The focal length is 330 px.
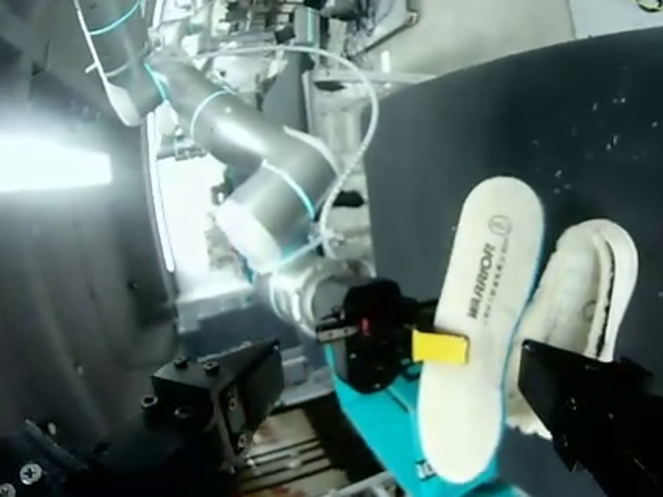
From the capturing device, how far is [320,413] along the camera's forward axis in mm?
4090

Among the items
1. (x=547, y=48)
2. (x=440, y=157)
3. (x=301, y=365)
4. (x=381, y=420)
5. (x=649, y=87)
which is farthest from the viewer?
(x=301, y=365)

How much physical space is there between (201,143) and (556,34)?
1.11 m

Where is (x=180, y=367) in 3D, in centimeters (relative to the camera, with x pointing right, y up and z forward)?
(-4.5, -3.4, 8.4)

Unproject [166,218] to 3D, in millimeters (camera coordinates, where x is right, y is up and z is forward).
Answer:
(-3295, 546, 5898)

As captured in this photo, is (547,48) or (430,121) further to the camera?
(430,121)

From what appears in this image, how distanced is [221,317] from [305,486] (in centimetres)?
168.2

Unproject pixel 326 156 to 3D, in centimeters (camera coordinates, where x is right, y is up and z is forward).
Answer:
(-0.9, 11.9, 41.6)

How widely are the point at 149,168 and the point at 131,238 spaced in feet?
4.31

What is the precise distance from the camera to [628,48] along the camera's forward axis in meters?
0.15

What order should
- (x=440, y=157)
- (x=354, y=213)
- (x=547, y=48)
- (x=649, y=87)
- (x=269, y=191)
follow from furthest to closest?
(x=354, y=213), (x=440, y=157), (x=269, y=191), (x=547, y=48), (x=649, y=87)

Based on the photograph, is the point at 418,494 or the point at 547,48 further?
the point at 418,494

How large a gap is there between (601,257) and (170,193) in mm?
6662

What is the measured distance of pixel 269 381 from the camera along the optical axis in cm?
10.2

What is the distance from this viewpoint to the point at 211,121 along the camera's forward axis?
438 mm

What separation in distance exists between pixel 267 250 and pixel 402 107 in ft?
1.10

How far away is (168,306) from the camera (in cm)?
596.4

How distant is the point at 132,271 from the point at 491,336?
259.30 inches

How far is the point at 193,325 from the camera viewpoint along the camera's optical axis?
1719 millimetres

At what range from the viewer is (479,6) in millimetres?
1023

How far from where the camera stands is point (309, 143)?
16.37 inches

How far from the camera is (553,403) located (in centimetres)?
7.1

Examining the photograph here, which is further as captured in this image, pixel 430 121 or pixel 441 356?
pixel 430 121
